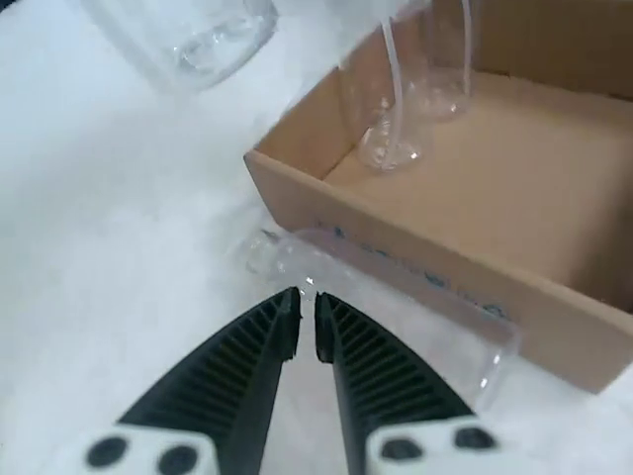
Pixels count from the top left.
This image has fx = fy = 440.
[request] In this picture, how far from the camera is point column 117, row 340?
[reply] Roughly 23.0 cm.
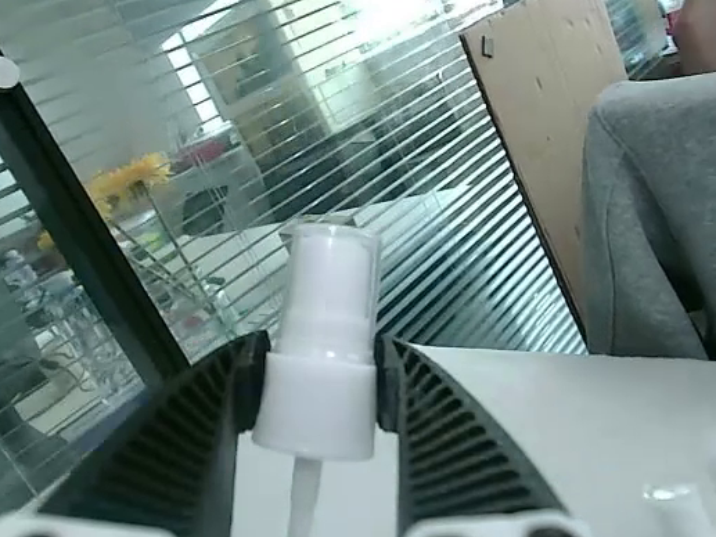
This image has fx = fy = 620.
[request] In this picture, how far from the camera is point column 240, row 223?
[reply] Roughly 79.9 cm.
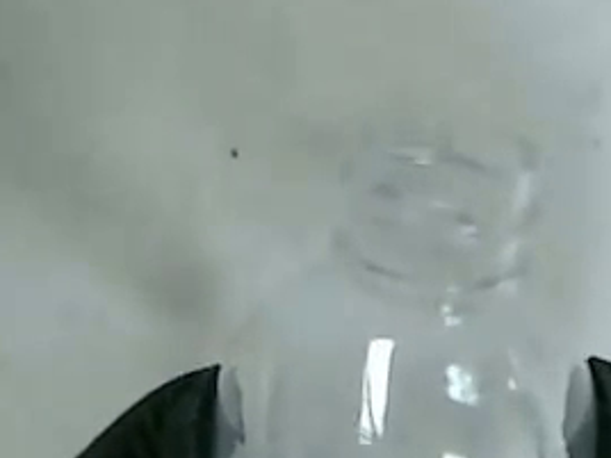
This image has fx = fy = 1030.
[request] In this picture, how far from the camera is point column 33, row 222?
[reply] Roughly 14.3 cm.
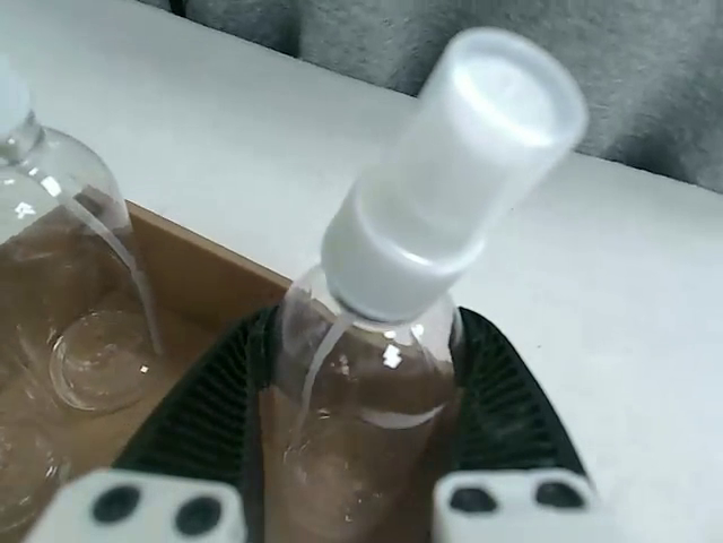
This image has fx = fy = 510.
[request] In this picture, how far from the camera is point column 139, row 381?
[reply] Roughly 20.3 cm.
